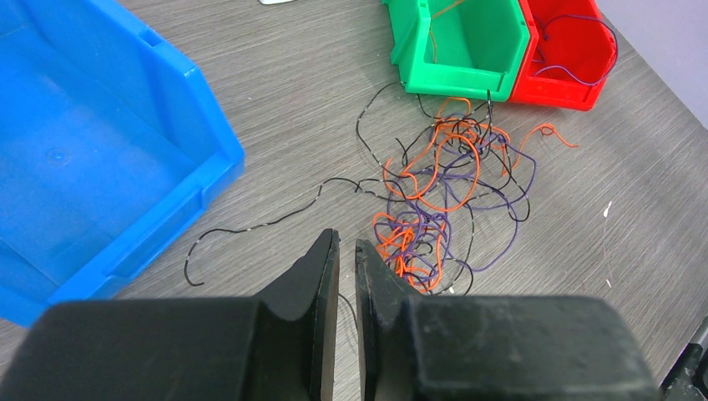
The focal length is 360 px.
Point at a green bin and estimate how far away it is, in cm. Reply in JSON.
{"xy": [461, 45], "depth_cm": 43.9}
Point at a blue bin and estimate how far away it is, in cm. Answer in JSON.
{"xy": [121, 150], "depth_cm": 28.3}
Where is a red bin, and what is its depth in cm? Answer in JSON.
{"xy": [568, 37], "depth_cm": 44.1}
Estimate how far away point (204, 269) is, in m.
0.271
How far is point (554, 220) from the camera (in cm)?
38.4
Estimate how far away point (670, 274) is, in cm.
40.2
